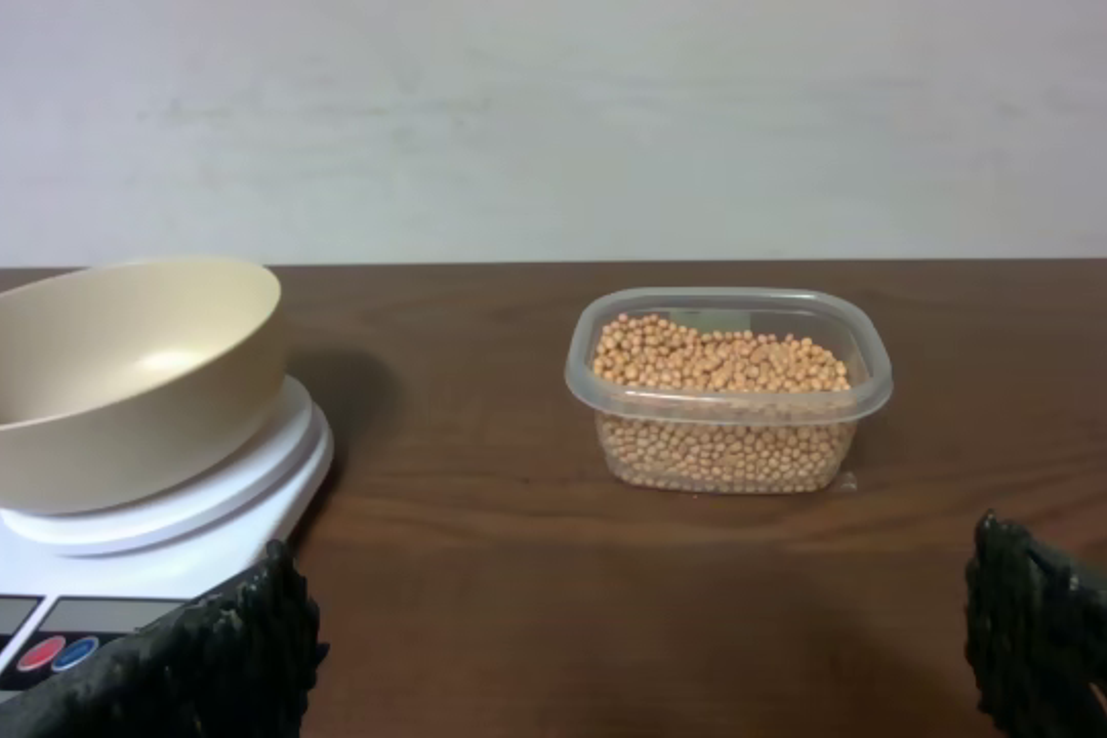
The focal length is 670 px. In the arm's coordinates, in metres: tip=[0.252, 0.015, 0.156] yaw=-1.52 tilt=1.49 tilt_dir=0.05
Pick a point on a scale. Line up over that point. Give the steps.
Scale: at (78, 575)
Where the gripper would land: below the picture
Offset right in the picture ≈ -0.239 m
Offset up in the picture ≈ 0.139 m
Picture right, in the arm's axes = (cos(yaw), sin(yaw)) = (cos(-1.52), sin(-1.52)) = (0.051, -0.999)
Picture up, in the arm's axes = (-sin(yaw), cos(yaw)) = (0.999, 0.051)
Move = offset right × picture right + offset up × picture up = -0.239 × (0.051, -0.999) + 0.139 × (0.999, 0.051) = (0.127, 0.246) m
Target = tip + move = (0.252, 0.015) + (0.127, 0.246) = (0.379, 0.261) m
Distance to move = √(0.127² + 0.246²) = 0.277 m
Lined up to begin with (within 0.02 m)? 0.277 ≥ 0.02, so no
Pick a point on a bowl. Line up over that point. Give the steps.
Bowl: at (128, 355)
Where the gripper would land: below the picture
Offset right in the picture ≈ -0.288 m
Offset up in the picture ≈ 0.269 m
Picture right, in the arm's axes = (cos(yaw), sin(yaw)) = (cos(-1.52), sin(-1.52)) = (0.051, -0.999)
Picture up, in the arm's axes = (-sin(yaw), cos(yaw)) = (0.999, 0.051)
Move = offset right × picture right + offset up × picture up = -0.288 × (0.051, -0.999) + 0.269 × (0.999, 0.051) = (0.254, 0.301) m
Target = tip + move = (0.252, 0.015) + (0.254, 0.301) = (0.506, 0.316) m
Distance to move = √(0.254² + 0.301²) = 0.394 m
Lined up to begin with (within 0.02 m)? 0.394 ≥ 0.02, so no
